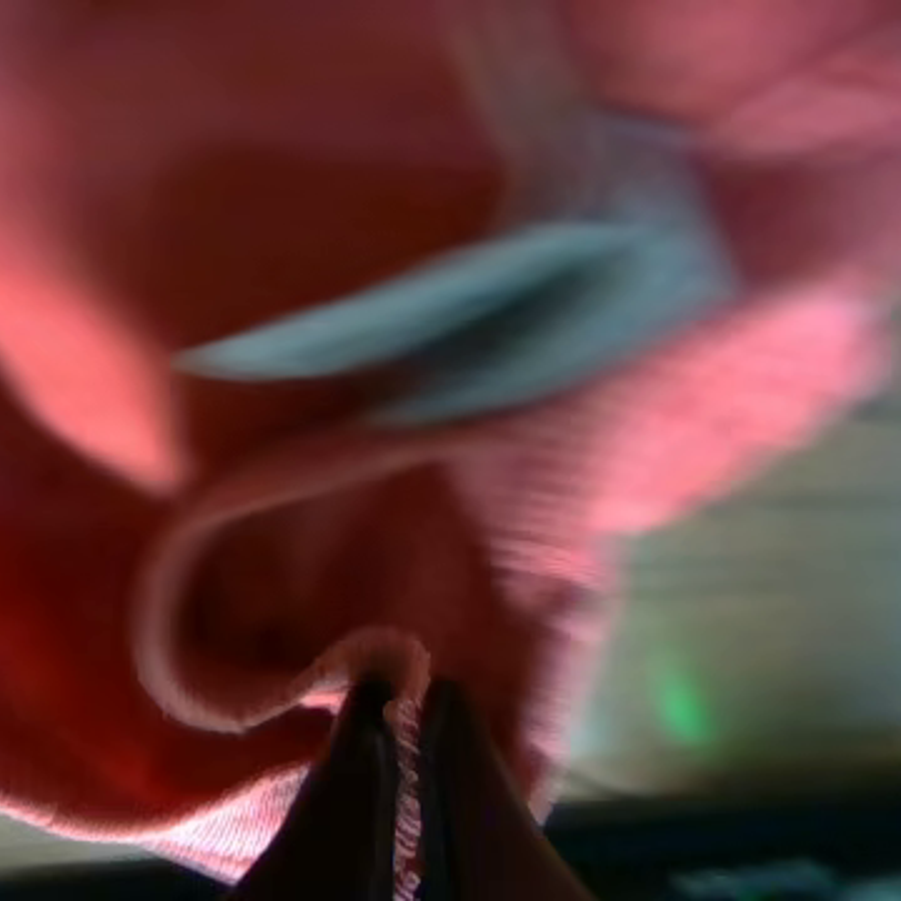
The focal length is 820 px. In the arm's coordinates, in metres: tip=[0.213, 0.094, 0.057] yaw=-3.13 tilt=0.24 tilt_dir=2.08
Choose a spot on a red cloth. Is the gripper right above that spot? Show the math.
Red cloth: at (56, 559)
Spot straight below the gripper: (366, 453)
Error right in the image ≈ -0.059 m
Error up in the image ≈ -0.023 m
Image right, in the arm's axes = (cos(yaw), sin(yaw)) = (cos(-3.13), sin(-3.13)) = (-1.000, -0.012)
Image up, in the arm's axes = (-sin(yaw), cos(yaw)) = (0.012, -1.000)
Move = error right × image right + error up × image up = -0.059 × (-1.000, -0.012) + (-0.023) × (0.012, -1.000) = (0.059, 0.024) m
Target = tip + move = (0.213, 0.094) + (0.059, 0.024) = (0.272, 0.118) m
Distance to move = √(0.059² + 0.024²) = 0.064 m
Lined up (within 0.02 m)? 0.064 ≥ 0.02, so no
